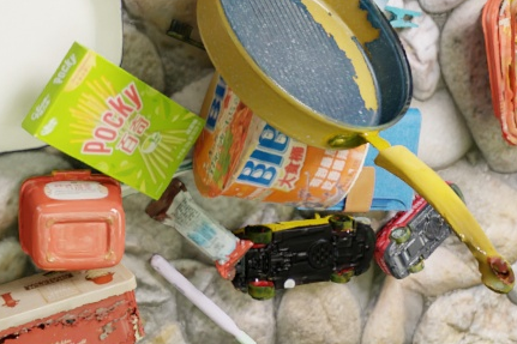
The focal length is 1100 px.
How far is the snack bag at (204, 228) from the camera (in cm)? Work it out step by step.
Opposite edges: (162, 194), (240, 260)
Physical size ≈ 9.5 cm
Size in the image = √((240 - 162)² + (260 - 194)²) = 102 px
Depth = focal length · physical size / size in the image = 1100 · 9.5 / 102 = 102.5 cm
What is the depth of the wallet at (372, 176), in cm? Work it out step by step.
Opposite edges: (416, 108), (323, 212)
Physical size ≈ 13.7 cm
Size in the image = √((416 - 323)² + (212 - 108)²) = 140 px
Depth = focal length · physical size / size in the image = 1100 · 13.7 / 140 = 107.6 cm
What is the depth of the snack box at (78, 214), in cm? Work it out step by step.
Opposite edges: (18, 220), (125, 220)
Physical size ≈ 9.2 cm
Size in the image = 125 - 18 = 107 px
Depth = focal length · physical size / size in the image = 1100 · 9.2 / 107 = 94.6 cm
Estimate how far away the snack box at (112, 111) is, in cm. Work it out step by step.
Opposite edges: (47, 83), (181, 165)
Physical size ≈ 13.4 cm
Size in the image = √((181 - 47)² + (165 - 83)²) = 157 px
Depth = focal length · physical size / size in the image = 1100 · 13.4 / 157 = 93.9 cm
